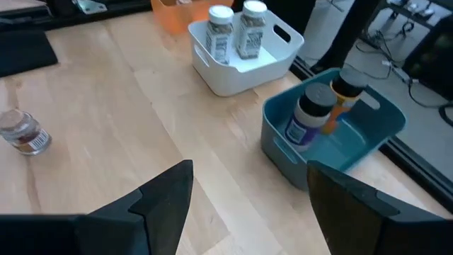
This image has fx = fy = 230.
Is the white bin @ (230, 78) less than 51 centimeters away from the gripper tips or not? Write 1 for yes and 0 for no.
1

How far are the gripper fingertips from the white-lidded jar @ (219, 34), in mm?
370 millimeters

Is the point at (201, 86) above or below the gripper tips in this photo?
above

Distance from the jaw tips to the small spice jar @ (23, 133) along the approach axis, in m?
0.175 meters

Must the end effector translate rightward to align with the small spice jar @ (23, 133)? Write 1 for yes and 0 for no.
0

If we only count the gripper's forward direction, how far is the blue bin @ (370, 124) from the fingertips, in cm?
27.5 centimeters

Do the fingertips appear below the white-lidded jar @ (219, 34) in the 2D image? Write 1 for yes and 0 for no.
1

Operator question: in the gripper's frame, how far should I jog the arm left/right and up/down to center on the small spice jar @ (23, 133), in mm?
left by 276 millimeters, down by 53 millimeters

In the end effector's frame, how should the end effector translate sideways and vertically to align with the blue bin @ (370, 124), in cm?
right by 23.3 centimeters, down by 7.5 centimeters

